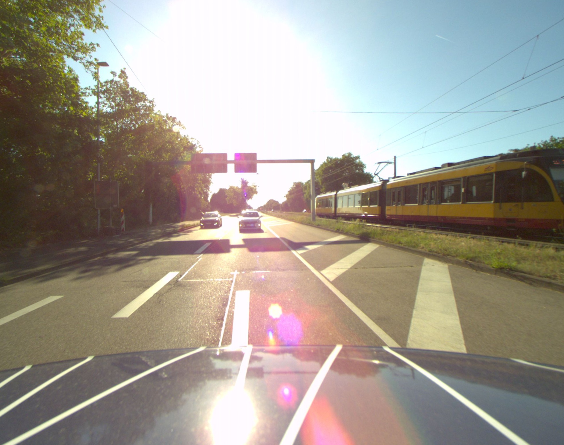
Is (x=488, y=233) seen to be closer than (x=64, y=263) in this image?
No

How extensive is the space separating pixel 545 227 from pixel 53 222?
72.4 ft

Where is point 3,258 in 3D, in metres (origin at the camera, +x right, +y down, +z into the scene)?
(-9.68, 1.26, 8.10)

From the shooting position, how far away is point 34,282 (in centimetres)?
602

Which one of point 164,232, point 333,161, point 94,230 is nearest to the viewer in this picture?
point 94,230

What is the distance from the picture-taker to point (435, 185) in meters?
16.7

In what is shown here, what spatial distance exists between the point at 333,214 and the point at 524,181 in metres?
24.0

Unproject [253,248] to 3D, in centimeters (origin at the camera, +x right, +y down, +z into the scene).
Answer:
(-138, 116, 1188)

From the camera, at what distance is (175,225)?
87.4 feet

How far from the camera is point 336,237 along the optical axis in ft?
51.4

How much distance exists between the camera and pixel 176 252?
34.4ft

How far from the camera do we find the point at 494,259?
7.51 meters

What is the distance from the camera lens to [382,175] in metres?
25.8

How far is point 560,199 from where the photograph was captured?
10967 millimetres

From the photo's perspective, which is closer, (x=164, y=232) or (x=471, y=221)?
(x=471, y=221)

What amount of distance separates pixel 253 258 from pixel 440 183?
13.0 meters

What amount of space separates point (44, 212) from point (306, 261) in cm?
1352

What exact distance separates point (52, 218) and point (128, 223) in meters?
6.51

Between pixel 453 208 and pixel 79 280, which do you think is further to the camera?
pixel 453 208

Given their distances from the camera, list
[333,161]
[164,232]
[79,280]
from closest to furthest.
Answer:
[79,280] < [164,232] < [333,161]

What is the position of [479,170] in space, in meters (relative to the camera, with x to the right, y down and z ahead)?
(9.31, -2.52, 13.93)

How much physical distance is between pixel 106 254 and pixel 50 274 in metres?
2.99

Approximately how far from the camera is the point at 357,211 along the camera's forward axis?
28.0 metres
